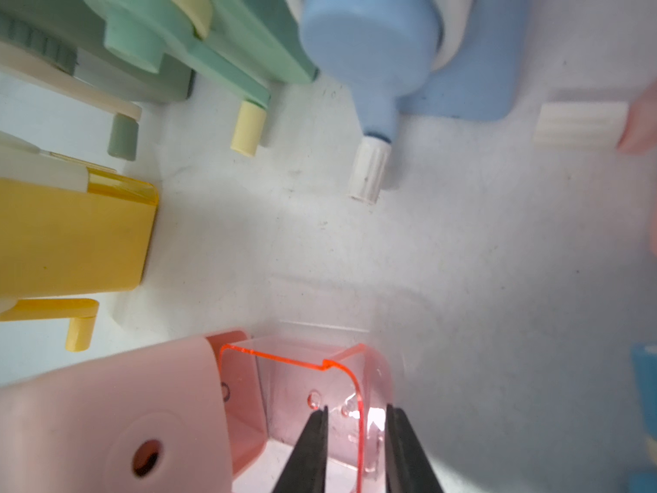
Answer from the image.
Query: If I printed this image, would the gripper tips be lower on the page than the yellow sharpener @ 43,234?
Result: Yes
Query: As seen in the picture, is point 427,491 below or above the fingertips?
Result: Below
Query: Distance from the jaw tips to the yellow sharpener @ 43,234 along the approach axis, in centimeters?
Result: Roughly 5.6 cm
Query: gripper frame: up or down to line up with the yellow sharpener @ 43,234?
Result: Up
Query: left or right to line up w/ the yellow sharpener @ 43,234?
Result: Left
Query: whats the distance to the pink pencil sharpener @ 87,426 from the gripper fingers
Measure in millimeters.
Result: Roughly 71 mm
